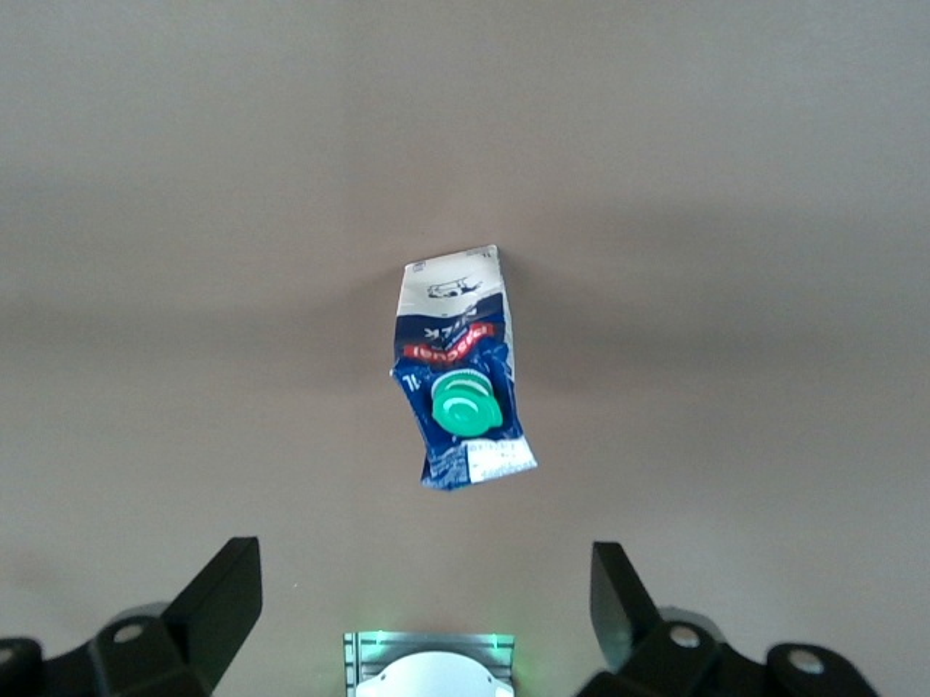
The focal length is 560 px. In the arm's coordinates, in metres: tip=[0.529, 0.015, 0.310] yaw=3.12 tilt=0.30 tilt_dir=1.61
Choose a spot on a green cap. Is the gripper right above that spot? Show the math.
Green cap: at (467, 410)
Where the gripper would land: (439, 355)
Gap right in the picture ≈ 0.013 m
Gap up in the picture ≈ -0.018 m
Picture right, in the arm's axes = (cos(yaw), sin(yaw)) = (cos(3.12), sin(3.12)) = (-1.000, 0.022)
Picture up, in the arm's axes = (-sin(yaw), cos(yaw)) = (-0.022, -1.000)
Move = gap right · picture right + gap up · picture up = 0.013 · (-1.000, 0.022) + (-0.018) · (-0.022, -1.000) = (-0.013, 0.018) m
Target = tip + move = (0.529, 0.015) + (-0.013, 0.018) = (0.516, 0.033) m
Distance to move = √((-0.013)² + 0.018²) = 0.022 m
Lined up (within 0.02 m)? 0.022 ≥ 0.02, so no
